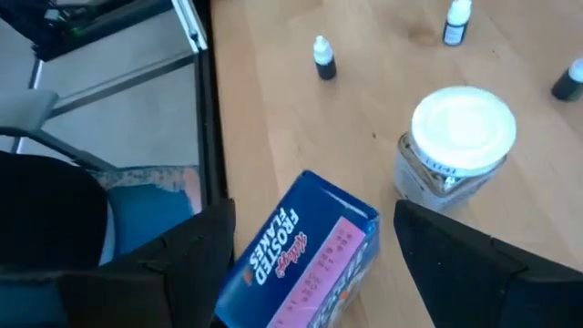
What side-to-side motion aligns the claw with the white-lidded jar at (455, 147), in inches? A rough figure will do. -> right 3 in
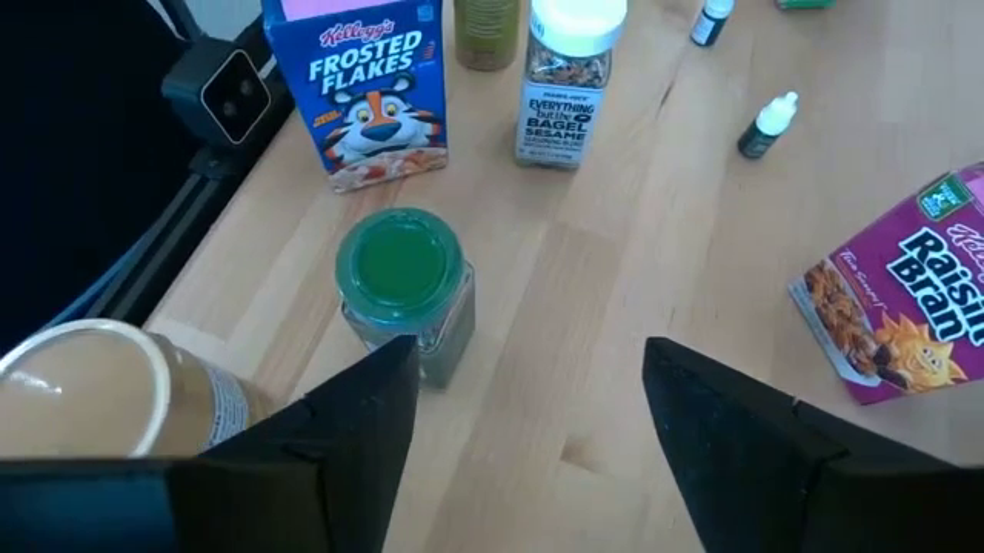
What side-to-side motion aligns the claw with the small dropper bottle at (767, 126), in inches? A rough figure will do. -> right 6 in
